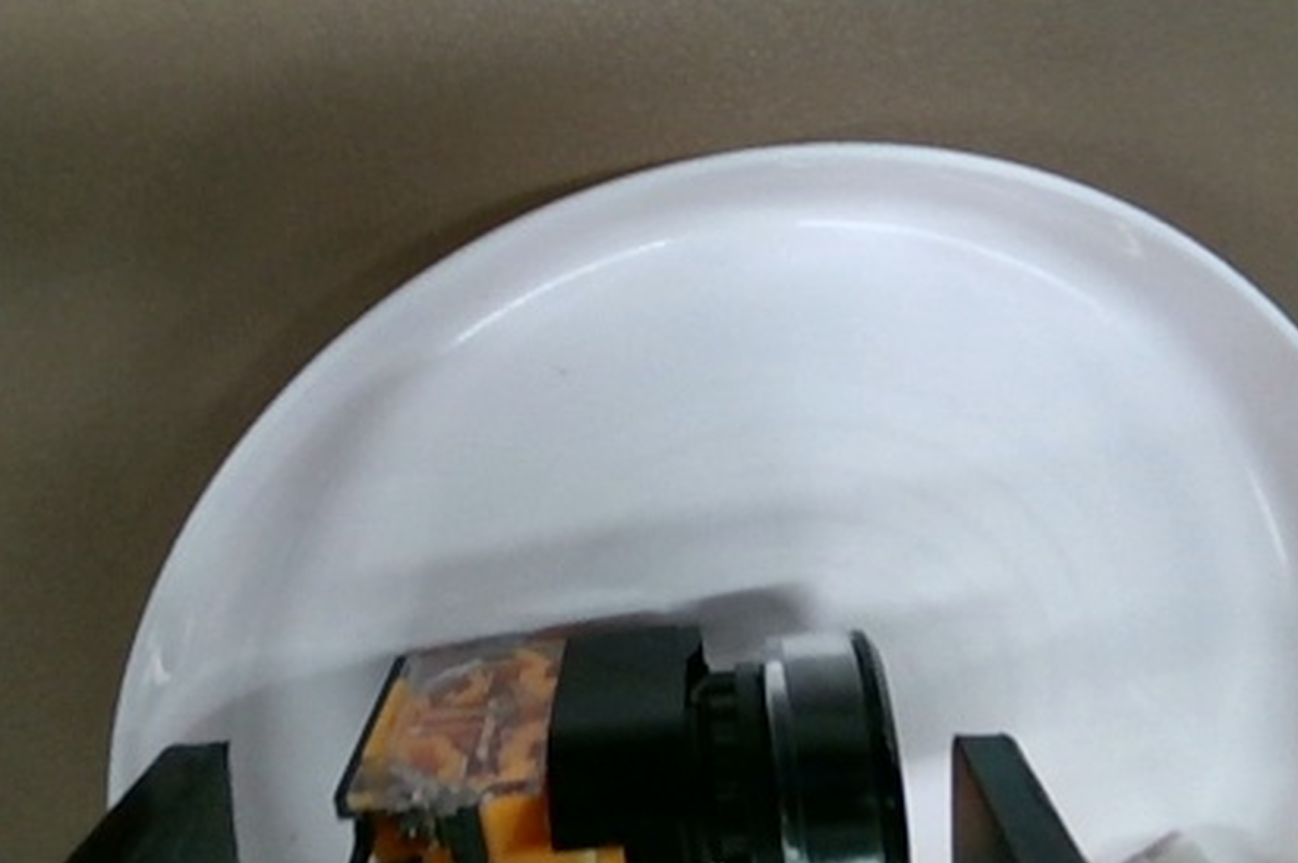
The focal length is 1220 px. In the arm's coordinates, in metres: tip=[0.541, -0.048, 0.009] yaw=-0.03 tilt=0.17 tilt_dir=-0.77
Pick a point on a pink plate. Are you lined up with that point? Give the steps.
Pink plate: at (1138, 404)
Going straight down, the gripper lands at: (591, 760)
Offset right in the image ≈ 0.081 m
Offset up in the image ≈ 0.042 m
Image right, in the arm's axes = (cos(yaw), sin(yaw)) = (cos(-0.03), sin(-0.03)) = (1.000, -0.030)
Image up, in the arm's axes = (-sin(yaw), cos(yaw)) = (0.030, 1.000)
Move = offset right × image right + offset up × image up = 0.081 × (1.000, -0.030) + 0.042 × (0.030, 1.000) = (0.082, 0.040) m
Target = tip + move = (0.541, -0.048) + (0.082, 0.040) = (0.623, -0.008) m
Length of the move = √(0.082² + 0.040²) = 0.091 m
Lined up (within 0.02 m)? 0.091 ≥ 0.02, so no
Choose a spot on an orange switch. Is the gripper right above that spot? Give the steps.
Orange switch: at (619, 801)
Going straight down, the gripper lands at: (591, 760)
Offset right in the image ≈ 0.002 m
Offset up in the image ≈ 0.009 m (measured in the arm's xy plane; from this camera angle, the point appears below the landing spot)
Image right, in the arm's axes = (cos(yaw), sin(yaw)) = (cos(-0.03), sin(-0.03)) = (1.000, -0.030)
Image up, in the arm's axes = (-sin(yaw), cos(yaw)) = (0.030, 1.000)
Move = offset right × image right + offset up × image up = 0.002 × (1.000, -0.030) + 0.009 × (0.030, 1.000) = (0.002, 0.009) m
Target = tip + move = (0.541, -0.048) + (0.002, 0.009) = (0.543, -0.039) m
Length of the move = √(0.002² + 0.009²) = 0.009 m
Lined up (within 0.02 m)? 0.009 < 0.02, so yes
